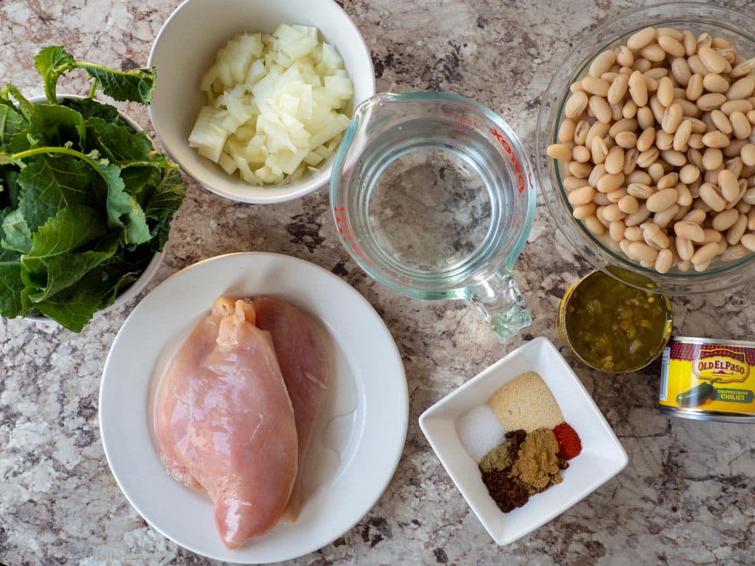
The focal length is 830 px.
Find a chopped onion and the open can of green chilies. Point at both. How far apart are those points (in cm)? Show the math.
Chopped onion: pixel (273, 105), depth ≈ 46.1 cm
Open can of green chilies: pixel (615, 322), depth ≈ 50.4 cm
Difference in the image plane ≈ 23.5 cm
Depth difference = 50.4 - 46.1 = 4.3 cm
Distance = √(difference in the image plane² + depth difference²) = √(23.5² + 4.3²) = 23.9 cm
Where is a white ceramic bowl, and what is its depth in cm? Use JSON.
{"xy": [148, 268], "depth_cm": 45.8}
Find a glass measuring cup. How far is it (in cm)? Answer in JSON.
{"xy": [436, 200], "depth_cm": 51.0}
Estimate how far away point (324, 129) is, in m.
0.470
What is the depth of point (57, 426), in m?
0.532
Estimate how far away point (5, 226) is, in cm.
39.7
